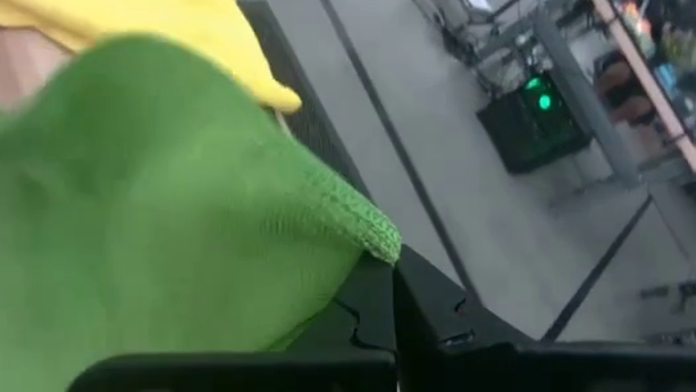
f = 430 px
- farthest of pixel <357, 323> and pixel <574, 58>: pixel <574, 58>
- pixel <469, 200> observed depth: 7.6 feet
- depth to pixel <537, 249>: 8.5 feet
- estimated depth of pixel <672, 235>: 14.1 feet
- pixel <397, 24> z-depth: 8.5 feet
